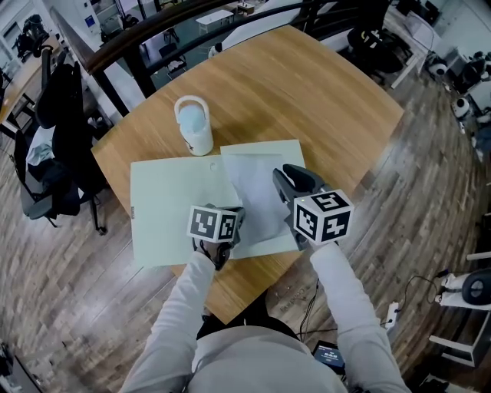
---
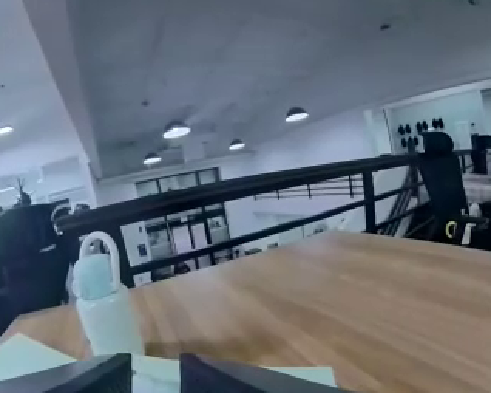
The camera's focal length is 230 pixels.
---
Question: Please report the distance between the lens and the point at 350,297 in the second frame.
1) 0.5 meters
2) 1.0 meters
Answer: 1

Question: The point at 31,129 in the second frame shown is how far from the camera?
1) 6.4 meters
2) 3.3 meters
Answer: 2

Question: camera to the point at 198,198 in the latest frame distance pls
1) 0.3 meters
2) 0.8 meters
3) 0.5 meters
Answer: 2

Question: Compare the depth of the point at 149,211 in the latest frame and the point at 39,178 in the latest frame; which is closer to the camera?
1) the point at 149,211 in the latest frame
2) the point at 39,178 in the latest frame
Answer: 1

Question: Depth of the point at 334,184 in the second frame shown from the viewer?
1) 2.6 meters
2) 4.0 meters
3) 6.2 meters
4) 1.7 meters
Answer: 3

